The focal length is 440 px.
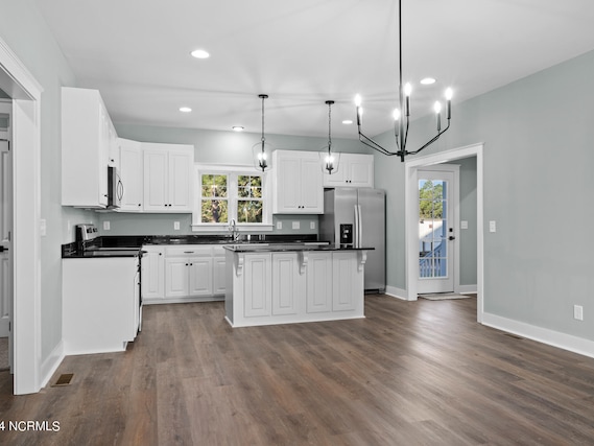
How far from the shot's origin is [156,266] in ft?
21.2

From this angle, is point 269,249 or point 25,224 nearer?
point 25,224

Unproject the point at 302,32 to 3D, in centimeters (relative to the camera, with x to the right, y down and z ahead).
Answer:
(4, -153, 357)

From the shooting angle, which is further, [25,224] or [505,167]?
[505,167]

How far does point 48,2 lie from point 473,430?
3.85 m

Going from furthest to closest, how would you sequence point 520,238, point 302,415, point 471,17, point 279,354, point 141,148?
1. point 141,148
2. point 520,238
3. point 279,354
4. point 471,17
5. point 302,415

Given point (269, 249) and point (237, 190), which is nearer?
point (269, 249)

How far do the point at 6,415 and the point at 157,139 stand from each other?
16.1ft

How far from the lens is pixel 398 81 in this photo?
15.7ft

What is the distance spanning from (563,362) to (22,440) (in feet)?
12.8

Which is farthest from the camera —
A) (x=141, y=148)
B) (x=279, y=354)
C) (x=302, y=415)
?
(x=141, y=148)

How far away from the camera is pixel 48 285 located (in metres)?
3.41

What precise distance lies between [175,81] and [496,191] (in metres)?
3.73

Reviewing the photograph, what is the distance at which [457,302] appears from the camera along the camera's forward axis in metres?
6.48

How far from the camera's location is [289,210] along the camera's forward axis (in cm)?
727

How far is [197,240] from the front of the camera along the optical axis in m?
7.04

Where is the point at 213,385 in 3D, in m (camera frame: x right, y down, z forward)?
(-0.60, 1.16, 3.16)

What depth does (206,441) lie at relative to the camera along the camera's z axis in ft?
7.69

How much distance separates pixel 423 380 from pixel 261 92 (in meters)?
3.53

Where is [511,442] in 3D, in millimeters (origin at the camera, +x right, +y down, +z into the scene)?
(1124, 1152, 2317)

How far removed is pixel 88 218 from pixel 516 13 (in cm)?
506

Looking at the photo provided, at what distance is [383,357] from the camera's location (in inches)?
150

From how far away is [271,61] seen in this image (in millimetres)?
4182
